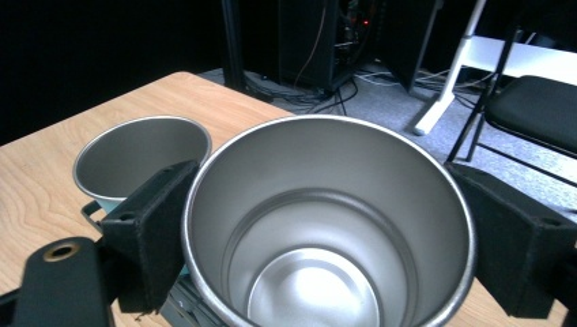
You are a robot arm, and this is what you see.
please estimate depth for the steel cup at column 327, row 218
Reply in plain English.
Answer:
Looking through the camera, the steel cup at column 327, row 218 is about 11.9 centimetres away.
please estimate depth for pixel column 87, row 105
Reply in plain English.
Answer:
Looking through the camera, pixel column 87, row 105 is about 115.3 centimetres away.
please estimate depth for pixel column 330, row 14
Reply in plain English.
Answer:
Looking through the camera, pixel column 330, row 14 is about 139.4 centimetres away.
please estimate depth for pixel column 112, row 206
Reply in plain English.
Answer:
Looking through the camera, pixel column 112, row 206 is about 17.1 centimetres away.
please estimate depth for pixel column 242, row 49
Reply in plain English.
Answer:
Looking through the camera, pixel column 242, row 49 is about 163.2 centimetres away.
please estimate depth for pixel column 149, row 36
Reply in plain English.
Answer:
Looking through the camera, pixel column 149, row 36 is about 123.0 centimetres away.
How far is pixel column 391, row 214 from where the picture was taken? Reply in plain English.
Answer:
The z-distance from the camera to pixel column 391, row 214 is 10.3 centimetres.
